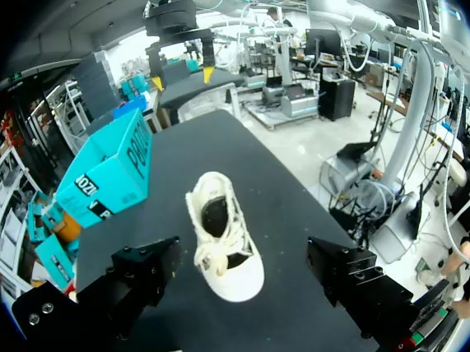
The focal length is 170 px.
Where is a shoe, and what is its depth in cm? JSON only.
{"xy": [221, 250], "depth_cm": 22.6}
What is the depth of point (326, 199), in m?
1.088
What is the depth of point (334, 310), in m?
0.190
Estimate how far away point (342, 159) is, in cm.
100.2
